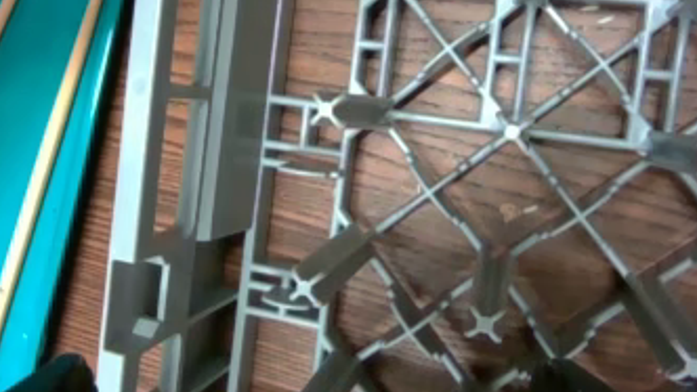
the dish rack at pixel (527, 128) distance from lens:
25.8 cm
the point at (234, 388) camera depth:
29.6 cm
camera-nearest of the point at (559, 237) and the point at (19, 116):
the point at (559, 237)
